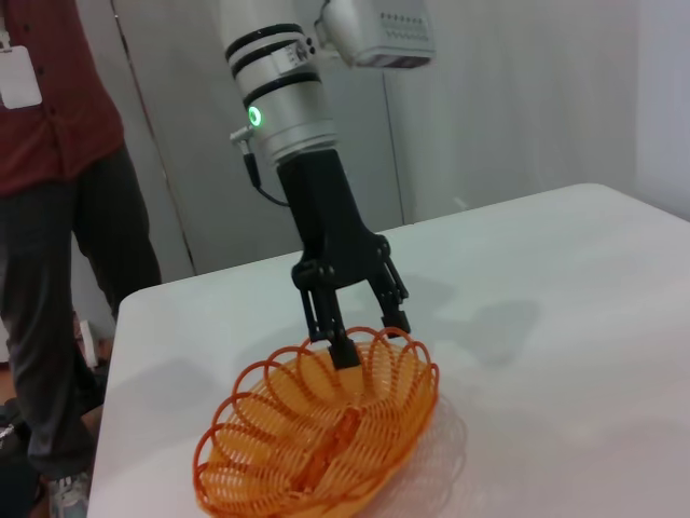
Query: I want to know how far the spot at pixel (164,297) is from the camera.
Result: 71.8 centimetres
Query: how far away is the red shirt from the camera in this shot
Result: 118.3 centimetres
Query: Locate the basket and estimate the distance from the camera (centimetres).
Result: (318,431), 47.1 centimetres
